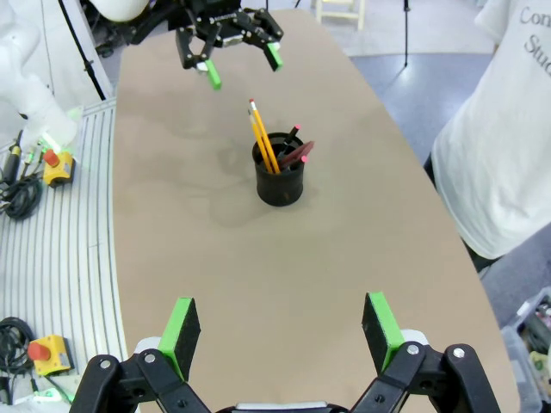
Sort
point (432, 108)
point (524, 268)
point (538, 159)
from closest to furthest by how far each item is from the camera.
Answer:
point (538, 159) → point (524, 268) → point (432, 108)

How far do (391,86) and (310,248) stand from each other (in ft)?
6.551

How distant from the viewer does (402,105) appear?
1.959 m

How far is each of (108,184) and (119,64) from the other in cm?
212.0

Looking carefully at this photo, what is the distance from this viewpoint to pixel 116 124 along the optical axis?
64.4 centimetres

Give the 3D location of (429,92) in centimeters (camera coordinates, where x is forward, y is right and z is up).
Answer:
(203.9, 115.1, 91.2)

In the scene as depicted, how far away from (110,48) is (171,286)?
278.8cm

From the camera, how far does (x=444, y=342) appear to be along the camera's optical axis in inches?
16.50

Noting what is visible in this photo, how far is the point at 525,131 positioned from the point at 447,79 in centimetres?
219.5

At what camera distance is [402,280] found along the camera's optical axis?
1.545 feet

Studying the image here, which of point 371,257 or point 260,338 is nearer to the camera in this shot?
point 260,338

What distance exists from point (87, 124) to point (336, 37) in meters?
2.222

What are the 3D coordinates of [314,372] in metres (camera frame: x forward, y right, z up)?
(0.412, 0.056, -0.231)

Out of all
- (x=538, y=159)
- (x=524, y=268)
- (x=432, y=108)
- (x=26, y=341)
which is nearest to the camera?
(x=538, y=159)

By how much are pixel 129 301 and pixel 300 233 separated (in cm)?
30.7

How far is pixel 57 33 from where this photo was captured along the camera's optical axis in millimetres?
1186

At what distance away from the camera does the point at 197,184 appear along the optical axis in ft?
1.845

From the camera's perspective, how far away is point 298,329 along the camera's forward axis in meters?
0.444

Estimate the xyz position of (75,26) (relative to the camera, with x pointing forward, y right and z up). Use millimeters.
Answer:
(1330, -1177, 1102)

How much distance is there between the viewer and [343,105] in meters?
0.650

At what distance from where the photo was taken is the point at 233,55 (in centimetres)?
74.4

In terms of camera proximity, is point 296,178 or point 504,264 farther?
point 504,264

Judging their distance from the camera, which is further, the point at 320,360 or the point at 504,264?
the point at 504,264
